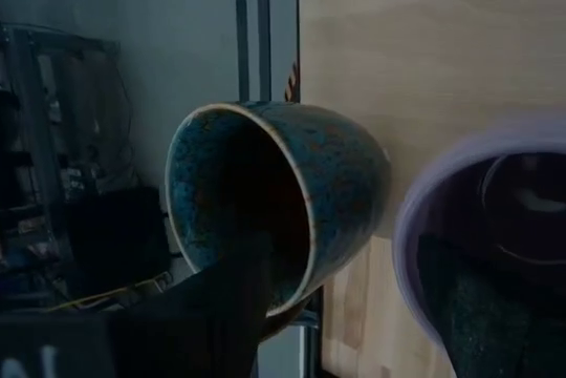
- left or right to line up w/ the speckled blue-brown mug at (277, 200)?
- It's left for the speckled blue-brown mug at (277, 200).
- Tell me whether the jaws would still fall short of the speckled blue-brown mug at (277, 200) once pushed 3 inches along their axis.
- Yes.
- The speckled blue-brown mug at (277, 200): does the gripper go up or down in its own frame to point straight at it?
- It's down in the gripper's frame.
